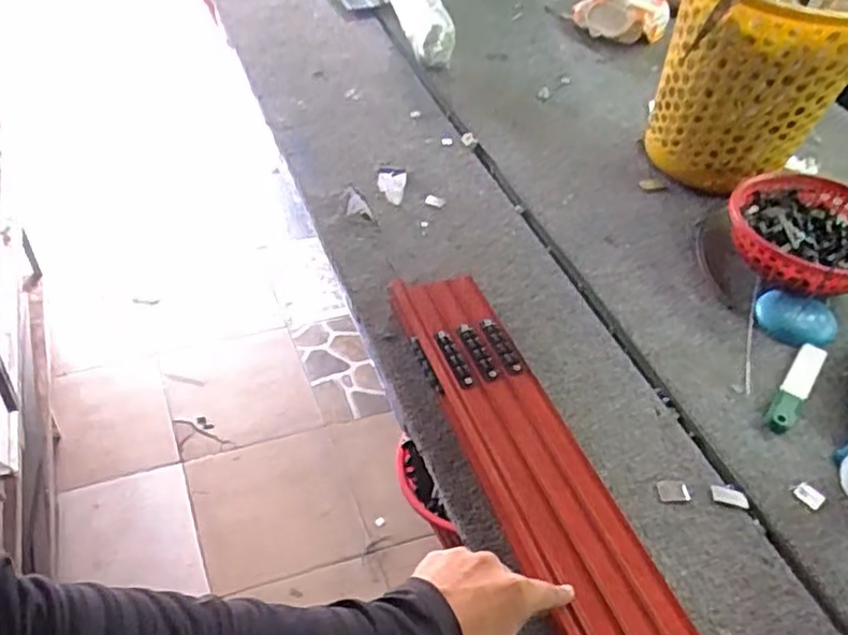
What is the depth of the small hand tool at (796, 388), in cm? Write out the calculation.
Opposite edges: (817, 346), (773, 432)
Real size parallel to the image plane ≈ 10.1 cm
Size in pixels = √((817 - 773)² + (432 - 346)²) = 97 px
Focal length ≈ 700 px
Depth = focal length · real size / size in pixels = 700 · 10.1 / 97 = 72.9 cm
